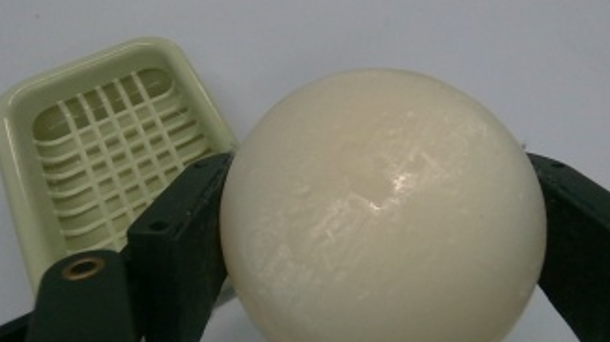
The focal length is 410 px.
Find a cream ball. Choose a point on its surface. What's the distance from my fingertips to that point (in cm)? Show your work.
Where the fingertips would meet: at (368, 178), depth: about 11.2 cm
Cream ball: at (384, 215), depth: about 6.7 cm
Ahead = object depth - fingertip depth = 6.7 - 11.2 = -4.5 cm
Right of the fingertips: about -0.2 cm
Down from the fingertips: about 0.3 cm
Distance = sqrt(ahead^2 + right^2 + down^2) = sqrt((-4.5)^2 + (-0.2)^2 + 0.3^2) = 4.5 cm
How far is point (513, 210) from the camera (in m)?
0.070
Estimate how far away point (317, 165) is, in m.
0.072
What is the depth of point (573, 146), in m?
0.207
